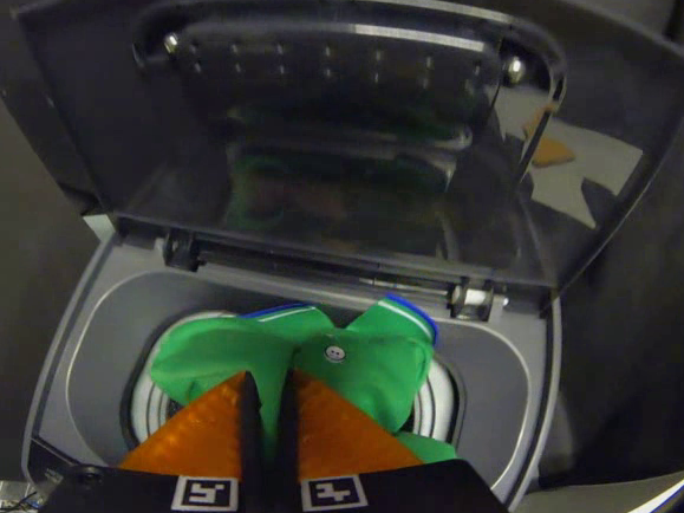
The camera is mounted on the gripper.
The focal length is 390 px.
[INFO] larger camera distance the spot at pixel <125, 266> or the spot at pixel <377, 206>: the spot at pixel <125, 266>
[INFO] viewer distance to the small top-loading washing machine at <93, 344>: 24.6cm
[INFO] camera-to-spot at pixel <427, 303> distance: 28.6cm
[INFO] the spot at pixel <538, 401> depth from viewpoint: 24.6cm
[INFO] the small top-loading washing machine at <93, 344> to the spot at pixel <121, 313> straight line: 3.8cm
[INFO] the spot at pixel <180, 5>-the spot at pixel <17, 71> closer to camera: the spot at pixel <180, 5>
